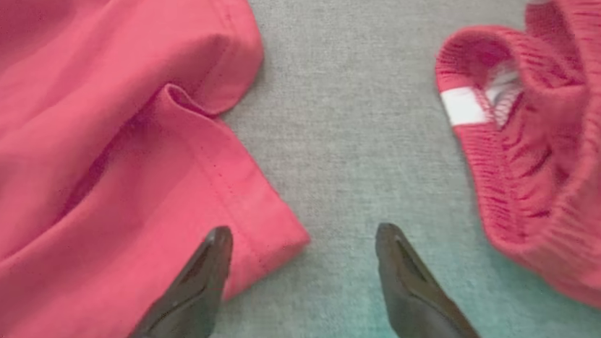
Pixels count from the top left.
Input: the depth at the spot at (x=360, y=276) in centimeters?
Output: 11.6 centimetres
Input: The spot at (x=461, y=96) vs the spot at (x=100, y=214), which is nearer the lens?
Output: the spot at (x=100, y=214)
Input: I'm trying to figure out how much farther back the spot at (x=233, y=184) is than the spot at (x=165, y=327). Any idea in centimeters?
Output: 6.2 centimetres
